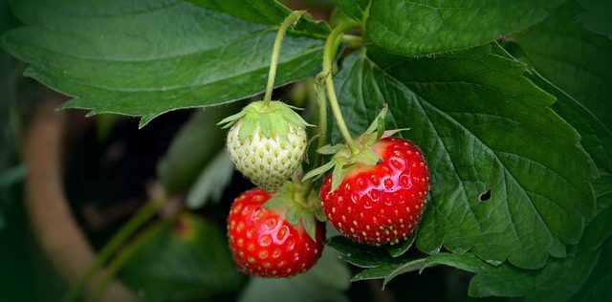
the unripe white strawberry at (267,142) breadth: 22 millimeters
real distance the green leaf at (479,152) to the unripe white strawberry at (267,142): 58 millimeters
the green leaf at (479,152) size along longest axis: 77 millimeters
